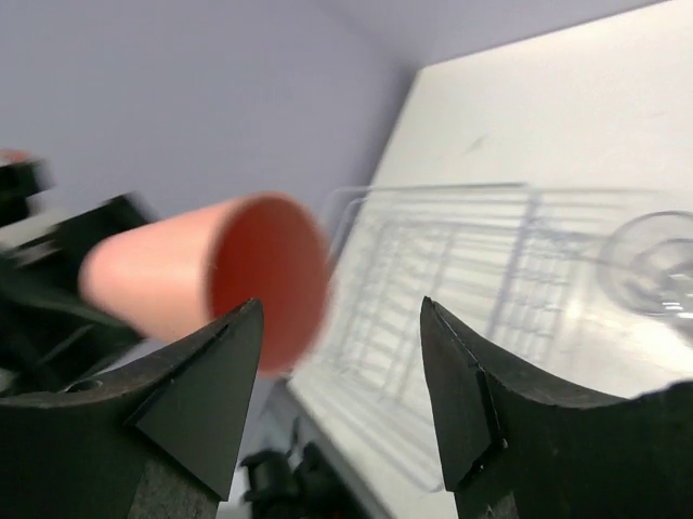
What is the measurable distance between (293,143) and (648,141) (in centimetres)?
56.6

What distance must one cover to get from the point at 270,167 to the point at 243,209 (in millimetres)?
605

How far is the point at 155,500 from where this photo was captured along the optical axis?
7.6cm

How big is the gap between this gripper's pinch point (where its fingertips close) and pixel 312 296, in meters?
0.085

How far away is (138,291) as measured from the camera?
0.656 feet

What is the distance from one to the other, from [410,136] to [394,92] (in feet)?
0.454

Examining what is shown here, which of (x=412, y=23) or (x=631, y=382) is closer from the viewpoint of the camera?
(x=631, y=382)

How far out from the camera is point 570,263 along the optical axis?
1.546 feet

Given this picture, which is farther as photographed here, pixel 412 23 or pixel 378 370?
pixel 412 23

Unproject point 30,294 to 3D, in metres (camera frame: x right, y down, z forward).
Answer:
(-0.187, 0.021, 0.242)

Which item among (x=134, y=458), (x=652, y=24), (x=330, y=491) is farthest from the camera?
(x=330, y=491)

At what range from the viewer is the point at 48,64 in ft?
1.986

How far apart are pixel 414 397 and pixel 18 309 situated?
0.468 m

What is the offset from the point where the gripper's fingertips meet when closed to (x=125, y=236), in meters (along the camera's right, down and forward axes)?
(-0.117, -0.030, 0.076)

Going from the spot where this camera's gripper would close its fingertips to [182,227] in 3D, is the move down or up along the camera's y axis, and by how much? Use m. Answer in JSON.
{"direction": "up", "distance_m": 0.032}

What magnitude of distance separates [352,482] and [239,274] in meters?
0.494

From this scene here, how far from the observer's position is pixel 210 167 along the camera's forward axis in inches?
29.17

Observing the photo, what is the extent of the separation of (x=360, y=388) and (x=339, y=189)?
0.387 meters

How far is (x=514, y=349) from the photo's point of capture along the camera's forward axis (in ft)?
1.605

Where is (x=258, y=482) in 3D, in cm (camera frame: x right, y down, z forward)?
(-12.8, 29.8, 55.7)

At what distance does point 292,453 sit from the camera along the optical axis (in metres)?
0.761

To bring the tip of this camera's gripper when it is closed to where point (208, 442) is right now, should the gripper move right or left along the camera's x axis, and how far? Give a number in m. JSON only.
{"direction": "left", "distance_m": 0.028}

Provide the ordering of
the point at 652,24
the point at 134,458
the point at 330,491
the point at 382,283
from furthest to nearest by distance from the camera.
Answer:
the point at 382,283, the point at 330,491, the point at 652,24, the point at 134,458

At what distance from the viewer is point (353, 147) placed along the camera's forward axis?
2.845ft

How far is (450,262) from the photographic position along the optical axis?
62.0 cm

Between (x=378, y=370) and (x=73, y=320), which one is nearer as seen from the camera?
(x=73, y=320)

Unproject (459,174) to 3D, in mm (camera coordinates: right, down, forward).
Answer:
(164, -130, 668)
